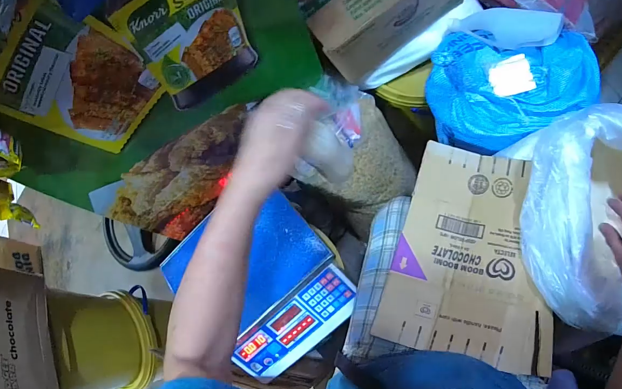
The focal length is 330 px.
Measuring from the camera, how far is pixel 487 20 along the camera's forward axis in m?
0.511

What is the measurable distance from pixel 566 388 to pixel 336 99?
832 mm

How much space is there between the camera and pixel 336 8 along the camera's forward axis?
0.462m

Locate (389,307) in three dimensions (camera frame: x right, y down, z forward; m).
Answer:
(0.111, 0.167, 0.461)

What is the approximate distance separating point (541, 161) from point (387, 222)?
255 mm

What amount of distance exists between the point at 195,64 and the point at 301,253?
0.346 m

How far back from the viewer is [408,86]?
0.704m

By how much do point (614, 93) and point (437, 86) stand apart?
97.1 cm

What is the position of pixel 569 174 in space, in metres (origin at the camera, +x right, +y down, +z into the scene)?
(0.340, -0.029, 0.344)

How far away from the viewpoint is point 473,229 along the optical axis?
45.9 centimetres

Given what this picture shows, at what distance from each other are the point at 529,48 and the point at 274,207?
22.23 inches

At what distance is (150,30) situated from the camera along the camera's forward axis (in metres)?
0.325

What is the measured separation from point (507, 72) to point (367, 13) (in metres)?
0.267

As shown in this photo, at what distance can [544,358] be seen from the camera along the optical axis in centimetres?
33.9

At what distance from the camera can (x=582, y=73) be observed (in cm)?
43.8

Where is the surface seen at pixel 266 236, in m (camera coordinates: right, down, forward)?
(-0.079, 0.074, 0.585)

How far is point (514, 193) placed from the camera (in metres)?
0.444

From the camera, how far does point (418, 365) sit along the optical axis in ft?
1.171
